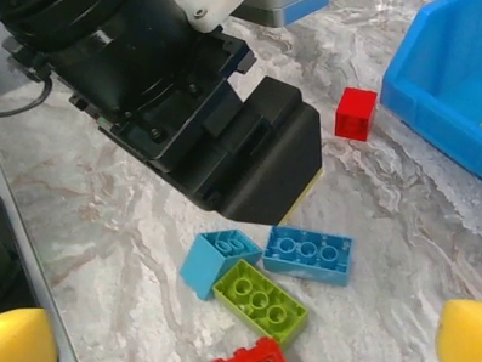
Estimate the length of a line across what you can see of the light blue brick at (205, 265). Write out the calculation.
Physical size ~ 6.2 cm
Endpoints: (184, 282), (245, 234)
Size in pixels = sqrt((245 - 184)**2 + (282 - 234)**2) = 78 px
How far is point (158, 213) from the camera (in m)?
0.424
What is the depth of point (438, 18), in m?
0.407
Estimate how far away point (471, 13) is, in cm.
43.1
